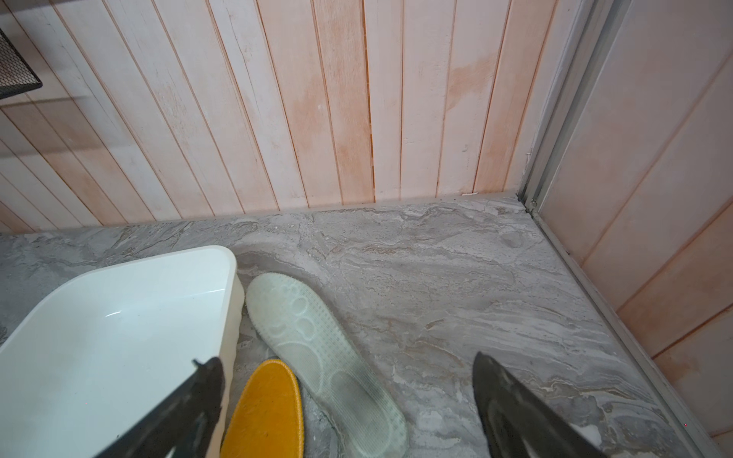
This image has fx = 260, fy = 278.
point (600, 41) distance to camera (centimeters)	30.6
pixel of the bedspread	no bedspread in view
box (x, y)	(119, 328)
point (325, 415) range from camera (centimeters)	25.3
